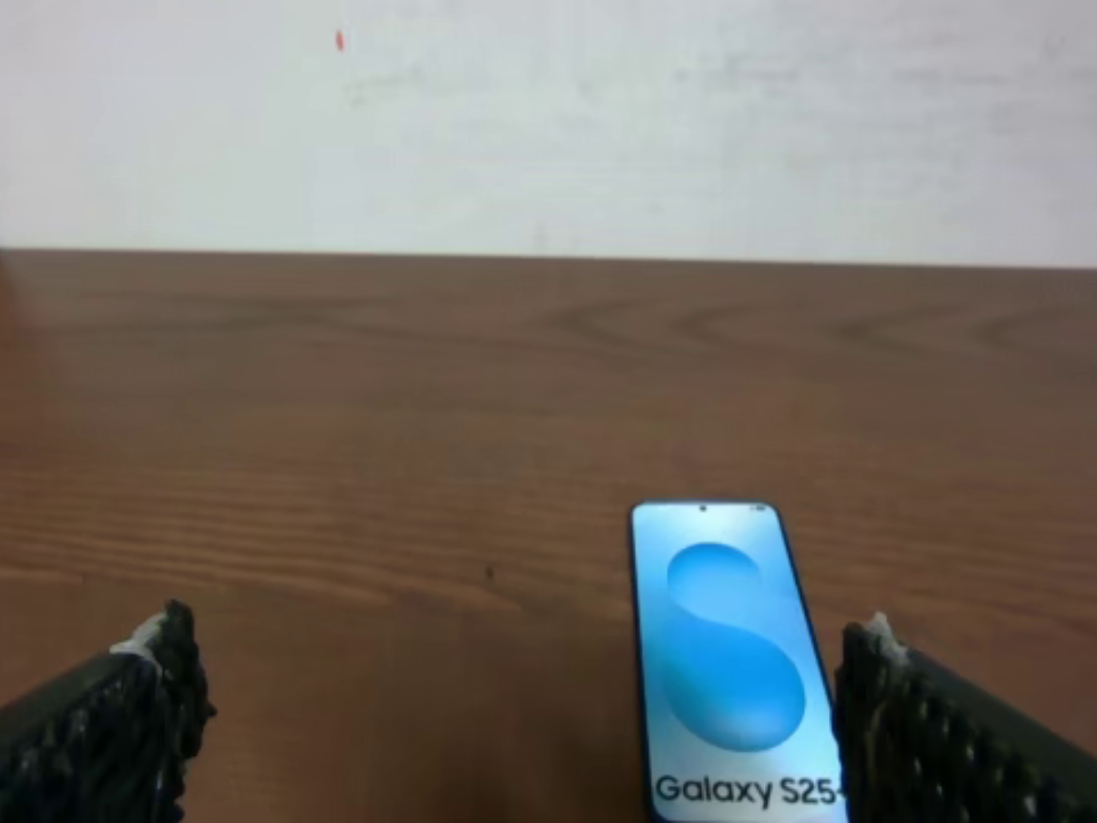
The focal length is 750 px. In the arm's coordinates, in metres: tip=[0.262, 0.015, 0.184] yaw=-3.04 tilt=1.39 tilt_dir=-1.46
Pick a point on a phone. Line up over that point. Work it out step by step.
Phone: at (741, 757)
Where the gripper would land: below the picture
Error right in the picture: about 0.075 m
Error up in the picture: about 0.087 m
Picture right, in the arm's axes = (cos(yaw), sin(yaw)) = (cos(-3.04), sin(-3.04)) = (-0.995, -0.101)
Picture up, in the arm's axes = (-sin(yaw), cos(yaw)) = (0.101, -0.995)
Move = error right * picture right + error up * picture up = 0.075 * (-0.995, -0.101) + 0.087 * (0.101, -0.995) = (-0.066, -0.094) m
New position = tip + move = (0.262, 0.015) + (-0.066, -0.094) = (0.196, -0.079) m
Distance to move = sqrt((-0.066)^2 + (-0.094)^2) = 0.115 m
Lined up already (within 0.02 m)? 0.115 >= 0.02, so no
